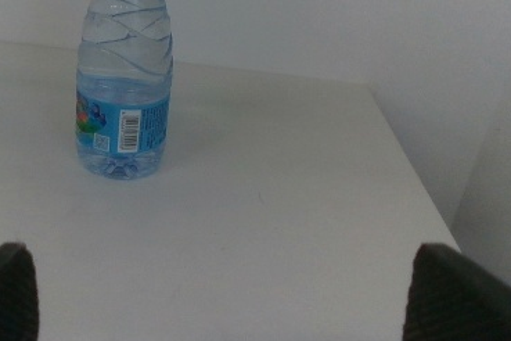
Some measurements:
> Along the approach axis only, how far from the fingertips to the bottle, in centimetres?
30.3
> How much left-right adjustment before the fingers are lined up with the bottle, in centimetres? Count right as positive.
-5.2
